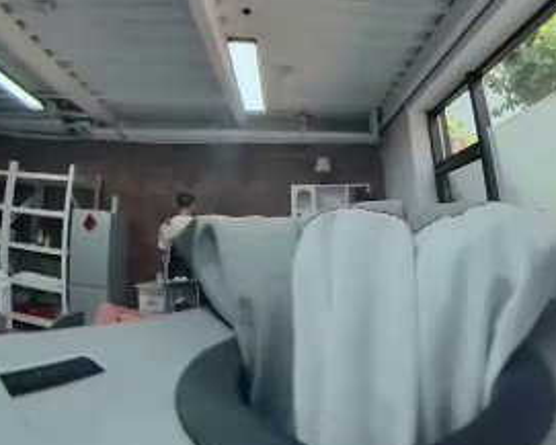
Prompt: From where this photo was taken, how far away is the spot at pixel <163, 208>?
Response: about 4.79 m

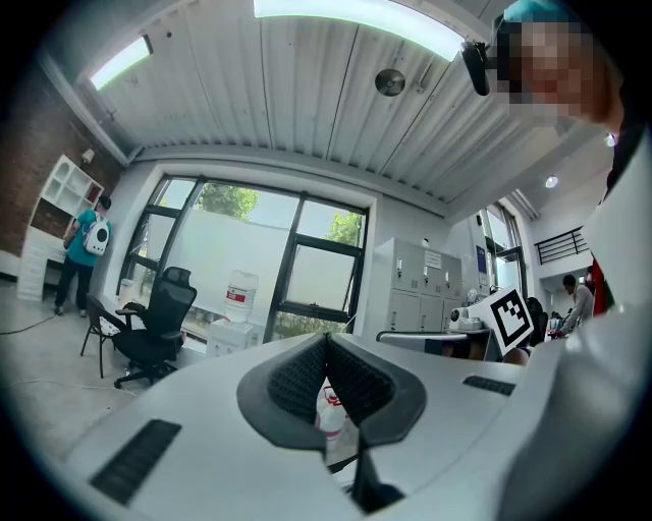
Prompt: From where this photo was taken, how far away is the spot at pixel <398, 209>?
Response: about 2.15 m

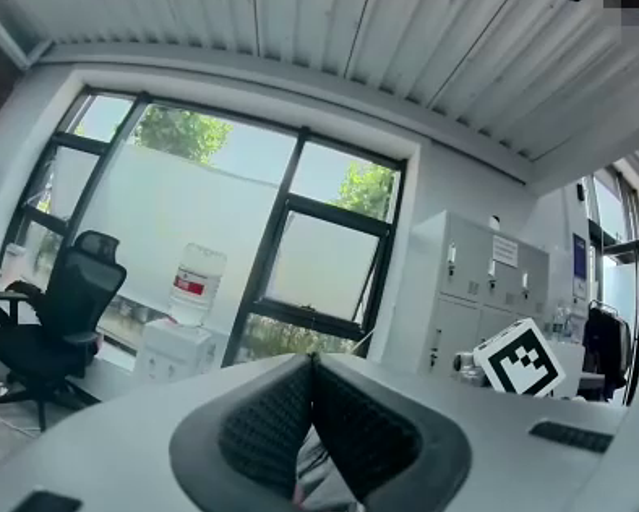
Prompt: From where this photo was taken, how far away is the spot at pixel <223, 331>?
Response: about 1.93 m

